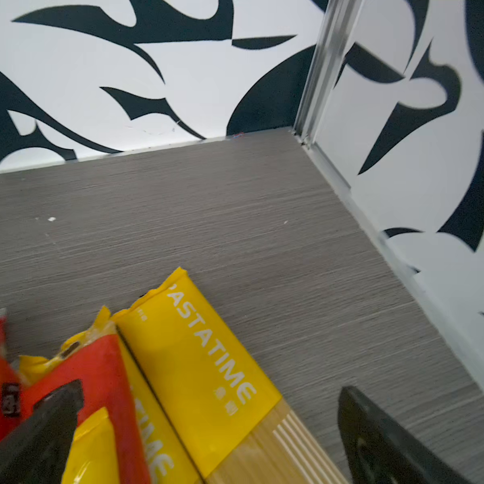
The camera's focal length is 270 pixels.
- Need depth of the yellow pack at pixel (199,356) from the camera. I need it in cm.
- It's about 23.5 cm away.
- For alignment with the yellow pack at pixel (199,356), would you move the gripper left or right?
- Left, I think.
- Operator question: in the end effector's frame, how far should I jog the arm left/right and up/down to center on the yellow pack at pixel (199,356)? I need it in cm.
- Go 1.3 cm left and 9.8 cm down.
